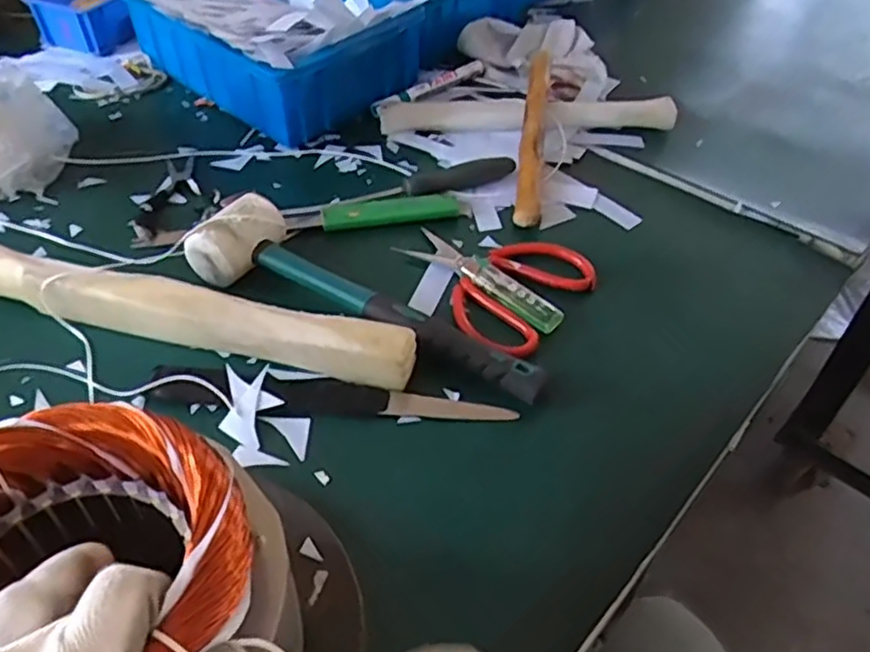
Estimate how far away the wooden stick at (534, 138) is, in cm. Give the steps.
Edge pixels: (538, 50), (526, 227)
Actual span across the line of sight ≈ 16.8 cm
Span in the image = √((538 − 526)² + (227 − 50)²) = 177 px
Focal length ≈ 700 px
Depth = focal length × actual span / span in the image = 700 × 16.8 / 177 = 66.4 cm
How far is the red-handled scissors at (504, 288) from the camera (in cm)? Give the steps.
Edge pixels: (398, 252), (579, 252)
Actual span across the line of sight ≈ 14.4 cm
Span in the image = 579 − 398 = 181 px
Depth = focal length × actual span / span in the image = 700 × 14.4 / 181 = 55.7 cm
